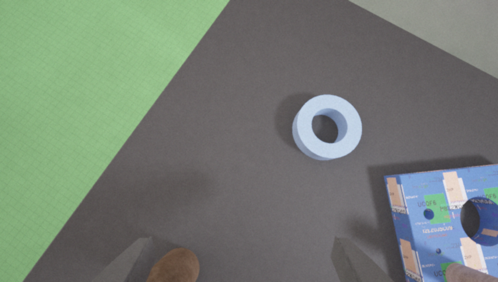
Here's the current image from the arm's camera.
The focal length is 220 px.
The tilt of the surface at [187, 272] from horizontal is 90 degrees.
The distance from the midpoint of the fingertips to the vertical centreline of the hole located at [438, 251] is 0.155 m.
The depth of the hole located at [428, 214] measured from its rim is 0.009 m.
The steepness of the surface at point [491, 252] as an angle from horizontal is 0 degrees.
